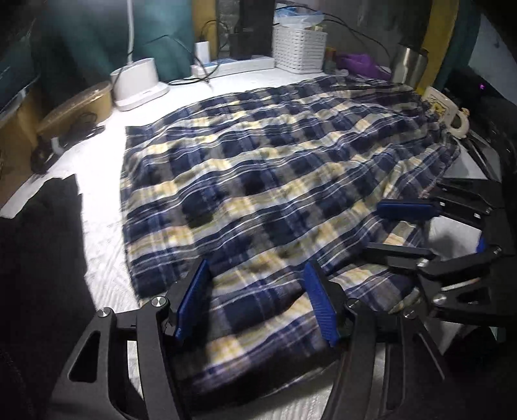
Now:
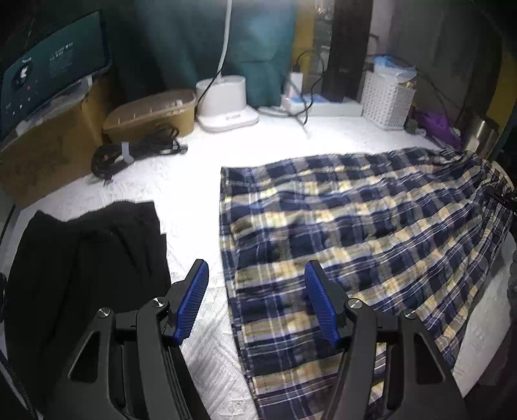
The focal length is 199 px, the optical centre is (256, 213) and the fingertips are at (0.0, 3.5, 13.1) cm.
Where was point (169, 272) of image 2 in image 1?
[82, 225]
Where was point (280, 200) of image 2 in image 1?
[168, 135]
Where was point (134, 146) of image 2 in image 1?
[62, 138]
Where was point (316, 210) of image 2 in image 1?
[200, 136]
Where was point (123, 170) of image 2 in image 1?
[56, 161]
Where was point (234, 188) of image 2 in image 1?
[133, 139]
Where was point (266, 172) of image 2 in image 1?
[162, 121]
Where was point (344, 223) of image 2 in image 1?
[227, 138]
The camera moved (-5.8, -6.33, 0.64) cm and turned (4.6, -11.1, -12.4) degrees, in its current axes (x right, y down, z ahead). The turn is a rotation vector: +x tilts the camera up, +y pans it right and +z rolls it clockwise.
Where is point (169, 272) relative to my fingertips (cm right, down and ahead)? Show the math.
Match in image 1: (82, 225)
Lens distortion: too large to triangulate
Estimated depth ≈ 15.3 cm
Right of the camera ≈ -7.5 cm
Down from the camera ≈ 5.1 cm
From the fingertips = (right, down, depth) - fingertips = (-7.5, 5.1, 15.3) - (0.0, 3.5, 13.1) = (-7.5, 1.6, 2.2) cm
If I closed now, would that point be between the fingertips? no
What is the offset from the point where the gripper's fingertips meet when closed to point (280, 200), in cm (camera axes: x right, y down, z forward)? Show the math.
Match in image 1: (168, 135)
Lens distortion: too large to triangulate
Estimated depth ≈ 18.3 cm
Right of the camera = (x - centre x) × depth / focal length = (280 - 256) × 18.3 / 199 = 2.2 cm
Down from the camera = (y - centre y) × depth / focal length = (200 - 213) × 18.3 / 199 = -1.2 cm
From the fingertips = (right, down, depth) - fingertips = (2.2, -1.2, 18.3) - (0.0, 3.5, 13.1) = (2.2, -4.7, 5.2) cm
If I closed now, would that point be between the fingertips? no
